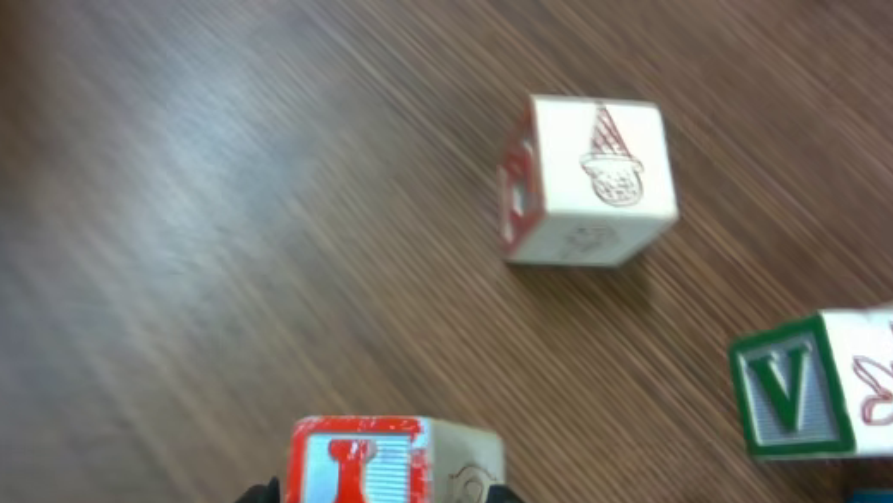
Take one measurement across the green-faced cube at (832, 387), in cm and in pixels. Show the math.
Real size: about 3.0 cm
Endpoints: (832, 311), (832, 455)
Apparent size = 455 - 311 = 144 px
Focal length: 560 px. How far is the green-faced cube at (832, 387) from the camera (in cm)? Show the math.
Depth = focal length * real size / apparent size = 560 * 3.0 / 144 = 11.7 cm
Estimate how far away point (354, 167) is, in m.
0.149
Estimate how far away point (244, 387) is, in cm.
13.0
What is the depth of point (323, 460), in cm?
9.6
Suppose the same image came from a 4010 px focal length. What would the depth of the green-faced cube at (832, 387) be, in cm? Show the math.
Depth = focal length * real size / apparent size = 4010 * 3.0 / 144 = 83.5 cm
